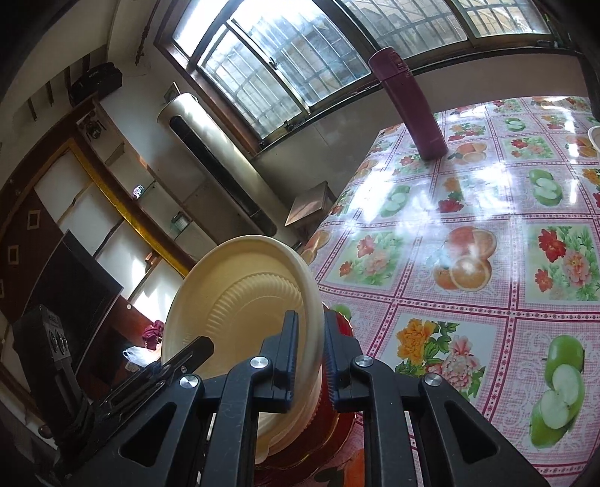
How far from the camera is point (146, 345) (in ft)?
4.766

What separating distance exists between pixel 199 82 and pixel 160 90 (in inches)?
16.32

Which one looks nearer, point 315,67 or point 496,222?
point 496,222

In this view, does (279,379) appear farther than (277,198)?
No

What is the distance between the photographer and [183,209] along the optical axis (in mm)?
1667

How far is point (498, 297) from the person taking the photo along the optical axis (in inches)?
5.83

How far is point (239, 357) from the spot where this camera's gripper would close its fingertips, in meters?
0.086

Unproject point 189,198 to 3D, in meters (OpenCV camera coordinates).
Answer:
(-1.014, -0.521, 1.781)

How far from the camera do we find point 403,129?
52.9cm

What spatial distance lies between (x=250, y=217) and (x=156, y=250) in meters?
0.846

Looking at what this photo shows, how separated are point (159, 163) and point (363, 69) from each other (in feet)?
5.676

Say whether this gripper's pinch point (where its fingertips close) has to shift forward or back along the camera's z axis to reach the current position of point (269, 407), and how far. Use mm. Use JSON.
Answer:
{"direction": "back", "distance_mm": 62}

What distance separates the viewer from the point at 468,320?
0.515 feet

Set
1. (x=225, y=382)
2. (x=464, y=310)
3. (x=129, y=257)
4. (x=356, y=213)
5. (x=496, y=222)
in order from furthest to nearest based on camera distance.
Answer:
1. (x=129, y=257)
2. (x=356, y=213)
3. (x=496, y=222)
4. (x=464, y=310)
5. (x=225, y=382)

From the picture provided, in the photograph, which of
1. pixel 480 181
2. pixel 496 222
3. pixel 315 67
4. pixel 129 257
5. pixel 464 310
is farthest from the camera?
pixel 129 257

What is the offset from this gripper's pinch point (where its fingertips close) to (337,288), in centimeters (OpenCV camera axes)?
(3.9, 0.2, 16.1)

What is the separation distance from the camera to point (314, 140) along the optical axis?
148.6cm

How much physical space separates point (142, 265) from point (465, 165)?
2073mm

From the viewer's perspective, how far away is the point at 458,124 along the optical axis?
383mm

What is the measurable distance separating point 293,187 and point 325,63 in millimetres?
1106

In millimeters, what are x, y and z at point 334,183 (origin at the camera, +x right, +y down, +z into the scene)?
(219, -580, 1726)

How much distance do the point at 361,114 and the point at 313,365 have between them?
4.710ft

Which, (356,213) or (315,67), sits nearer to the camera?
(356,213)

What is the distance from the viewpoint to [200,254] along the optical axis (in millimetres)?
1839

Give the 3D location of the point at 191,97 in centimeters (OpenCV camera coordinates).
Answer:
(-93.2, -130.9, 136.4)

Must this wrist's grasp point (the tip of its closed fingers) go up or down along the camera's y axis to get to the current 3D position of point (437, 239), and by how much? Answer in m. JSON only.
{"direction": "up", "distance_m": 0.058}

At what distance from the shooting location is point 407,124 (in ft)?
1.131
